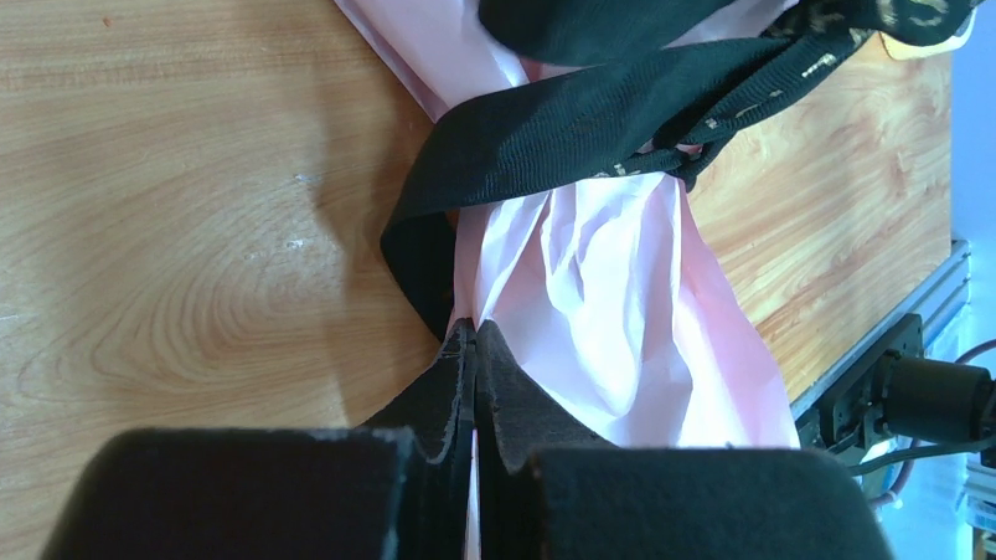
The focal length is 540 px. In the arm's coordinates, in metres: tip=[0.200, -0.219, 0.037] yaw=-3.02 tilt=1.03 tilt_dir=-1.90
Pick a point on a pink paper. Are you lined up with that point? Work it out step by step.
Pink paper: pixel (588, 268)
Where the gripper would land if it went straight down: (417, 318)
Offset right in the picture ~ 0.023 m
Offset up in the picture ~ 0.017 m
Picture right, in the arm's axes = (cos(yaw), sin(yaw)) = (cos(-3.02), sin(-3.02)) = (-0.993, -0.121)
Picture up, in the arm's axes = (-sin(yaw), cos(yaw)) = (0.121, -0.993)
Move = offset right * picture right + offset up * picture up = 0.023 * (-0.993, -0.121) + 0.017 * (0.121, -0.993) = (-0.021, -0.020) m
Goal = tip + move = (0.200, -0.219) + (-0.021, -0.020) = (0.179, -0.239) m
Length of the move = sqrt((-0.021)**2 + (-0.020)**2) = 0.029 m
Lined up (within 0.02 m)? 0.029 >= 0.02, so no
